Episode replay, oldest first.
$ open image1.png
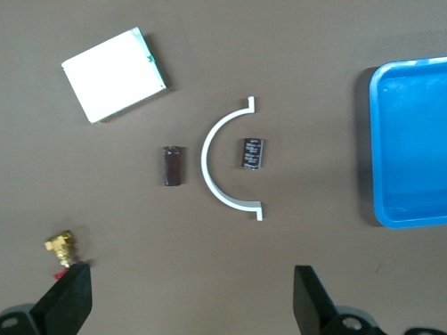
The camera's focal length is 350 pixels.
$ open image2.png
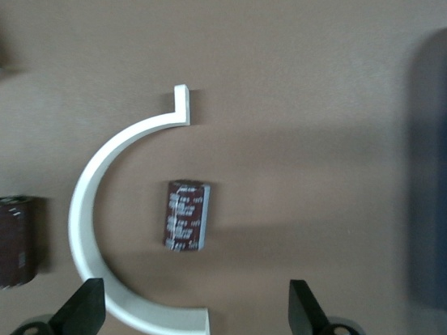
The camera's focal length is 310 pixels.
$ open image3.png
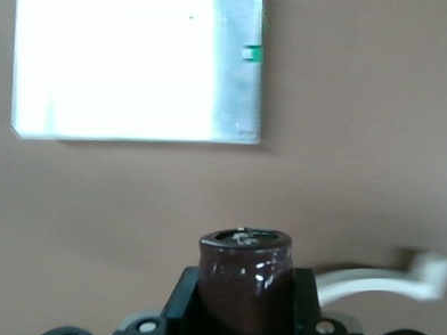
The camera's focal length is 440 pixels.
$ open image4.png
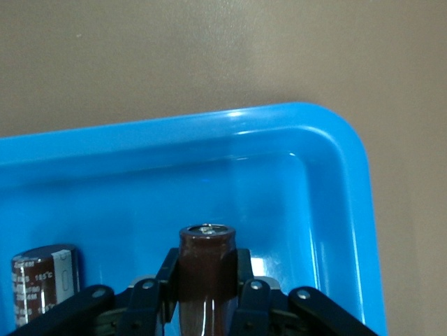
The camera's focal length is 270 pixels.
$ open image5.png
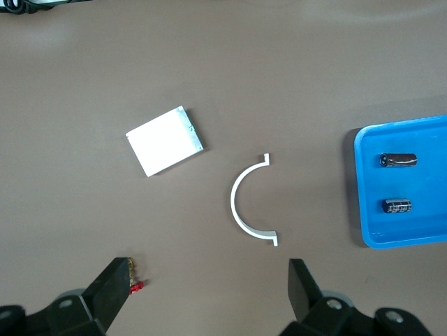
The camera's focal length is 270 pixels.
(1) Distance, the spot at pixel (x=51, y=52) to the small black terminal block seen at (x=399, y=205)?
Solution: About 80.6 cm.
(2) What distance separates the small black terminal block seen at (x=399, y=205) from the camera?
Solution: About 56.3 cm.
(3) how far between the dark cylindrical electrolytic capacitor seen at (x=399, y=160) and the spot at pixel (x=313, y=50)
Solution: About 29.1 cm.
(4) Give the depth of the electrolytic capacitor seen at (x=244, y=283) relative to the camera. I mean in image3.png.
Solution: About 13.3 cm.
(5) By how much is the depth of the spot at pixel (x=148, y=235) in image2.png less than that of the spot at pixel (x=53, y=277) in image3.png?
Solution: 5.2 cm.
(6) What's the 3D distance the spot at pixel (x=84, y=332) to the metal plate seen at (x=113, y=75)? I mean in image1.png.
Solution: About 46.1 cm.
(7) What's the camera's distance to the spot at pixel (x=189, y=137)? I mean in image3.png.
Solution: About 24.2 cm.
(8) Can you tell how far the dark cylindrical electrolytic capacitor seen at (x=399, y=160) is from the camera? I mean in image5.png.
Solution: About 56.0 cm.
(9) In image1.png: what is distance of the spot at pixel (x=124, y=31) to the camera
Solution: About 53.3 cm.
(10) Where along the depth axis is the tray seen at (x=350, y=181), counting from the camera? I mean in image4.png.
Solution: About 13.9 cm.
